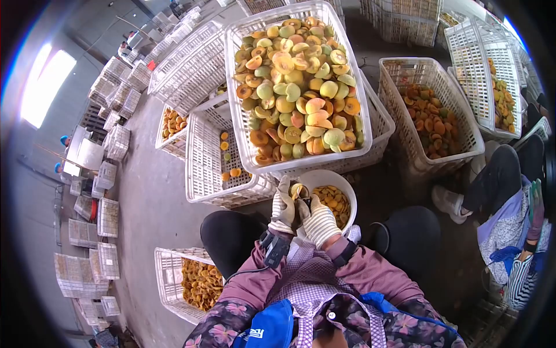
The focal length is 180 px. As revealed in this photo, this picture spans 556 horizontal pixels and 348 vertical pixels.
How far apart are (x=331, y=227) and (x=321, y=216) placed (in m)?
0.04

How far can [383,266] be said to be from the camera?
0.979 ft

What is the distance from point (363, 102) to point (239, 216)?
17.67 inches

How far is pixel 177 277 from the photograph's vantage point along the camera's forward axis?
2.552ft

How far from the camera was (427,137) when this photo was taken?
61.2 cm

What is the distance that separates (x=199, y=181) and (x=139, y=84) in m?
3.86

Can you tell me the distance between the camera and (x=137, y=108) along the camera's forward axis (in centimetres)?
231.2

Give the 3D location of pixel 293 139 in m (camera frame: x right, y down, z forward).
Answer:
(0.021, -0.105, 0.480)

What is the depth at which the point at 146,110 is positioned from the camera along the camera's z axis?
1.83 metres

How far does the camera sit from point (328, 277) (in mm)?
397

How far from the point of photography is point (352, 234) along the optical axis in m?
0.50

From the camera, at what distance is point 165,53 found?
9.752 feet

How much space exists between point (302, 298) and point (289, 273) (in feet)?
0.32

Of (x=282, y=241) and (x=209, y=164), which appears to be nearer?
(x=282, y=241)

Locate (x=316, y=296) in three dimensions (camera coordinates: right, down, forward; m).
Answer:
(0.068, 0.263, 0.330)

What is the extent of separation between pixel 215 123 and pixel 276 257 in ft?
2.98

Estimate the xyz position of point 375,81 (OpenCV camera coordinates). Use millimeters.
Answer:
(563, -609, 890)

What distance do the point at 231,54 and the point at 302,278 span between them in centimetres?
67.3

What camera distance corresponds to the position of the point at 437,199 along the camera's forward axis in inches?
23.31
